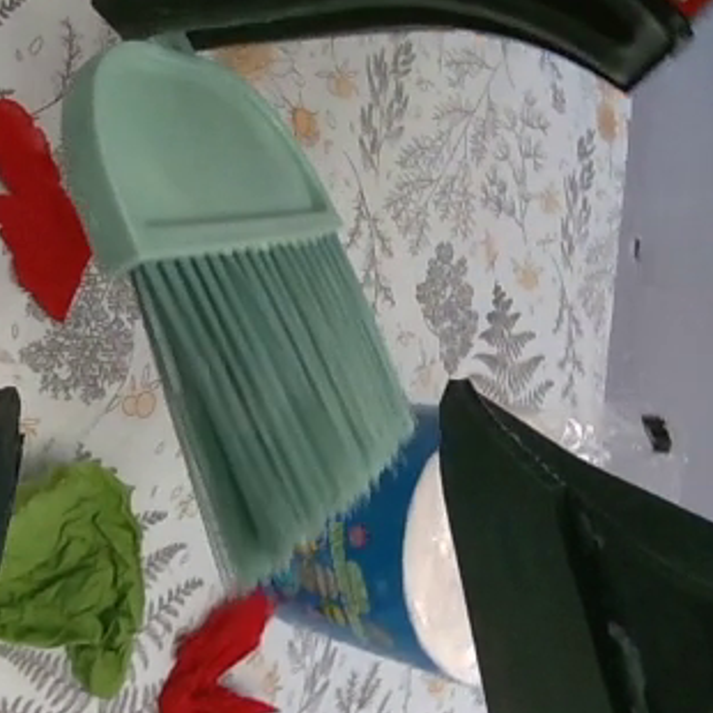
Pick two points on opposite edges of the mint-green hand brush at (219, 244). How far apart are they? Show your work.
Physical size ≈ 10.9 cm
Edges: (138, 44), (329, 515)
Size in pixels = √((329 − 138)² + (515 − 44)²) = 508 px
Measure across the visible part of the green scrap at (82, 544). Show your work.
Physical size ≈ 6.7 cm
Edges: (59, 645), (101, 463)
Size in pixels = √((101 − 59)² + (645 − 463)²) = 187 px
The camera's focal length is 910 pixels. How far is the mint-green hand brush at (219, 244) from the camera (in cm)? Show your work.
Depth = focal length × physical size ÷ size in pixels = 910 × 10.9 ÷ 508 = 19.5 cm
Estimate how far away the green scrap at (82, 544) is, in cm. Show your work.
Depth = focal length × physical size ÷ size in pixels = 910 × 6.7 ÷ 187 = 32.6 cm
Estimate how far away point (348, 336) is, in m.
0.226
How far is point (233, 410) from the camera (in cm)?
16.8
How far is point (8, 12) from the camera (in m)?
0.353
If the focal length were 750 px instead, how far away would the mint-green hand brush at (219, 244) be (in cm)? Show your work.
Depth = focal length × physical size ÷ size in pixels = 750 × 10.9 ÷ 508 = 16.1 cm
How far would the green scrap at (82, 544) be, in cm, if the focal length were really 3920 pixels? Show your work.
Depth = focal length × physical size ÷ size in pixels = 3920 × 6.7 ÷ 187 = 140.4 cm
